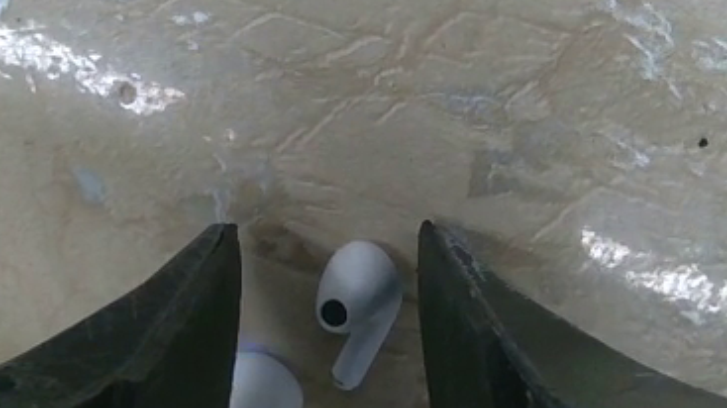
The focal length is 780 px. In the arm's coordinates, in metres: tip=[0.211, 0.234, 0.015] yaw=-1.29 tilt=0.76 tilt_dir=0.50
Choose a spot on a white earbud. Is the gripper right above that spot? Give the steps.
White earbud: at (355, 300)
Going straight down, the gripper lands at: (333, 234)
Error right in the image ≈ 0.007 m
Error up in the image ≈ -0.009 m
Image right, in the arm's axes = (cos(yaw), sin(yaw)) = (cos(-1.29), sin(-1.29)) = (0.277, -0.961)
Image up, in the arm's axes = (-sin(yaw), cos(yaw)) = (0.961, 0.277)
Move = error right * image right + error up * image up = 0.007 * (0.277, -0.961) + (-0.009) * (0.961, 0.277) = (-0.007, -0.009) m
Target = tip + move = (0.211, 0.234) + (-0.007, -0.009) = (0.204, 0.225) m
Length of the move = sqrt((-0.007)^2 + (-0.009)^2) = 0.011 m
Lined up (within 0.02 m)? 0.011 < 0.02, so yes
